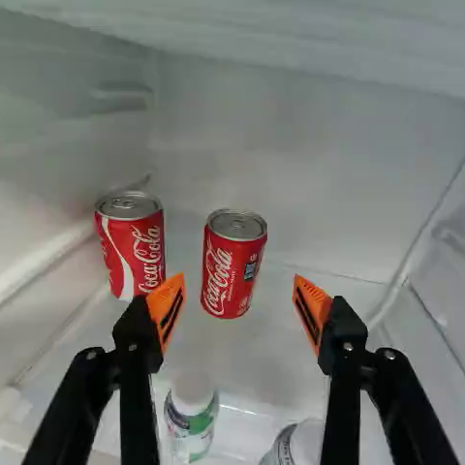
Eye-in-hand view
I'd like the real length of the red soda can, please.
About 4.5 inches.
Find the depth of the white cap.
About 8.5 inches.
teleop here, will the red soda can fit between the pads at 1 inch open?
No.
how far away is the red soda can from the camera in this shot
About 8.2 inches.
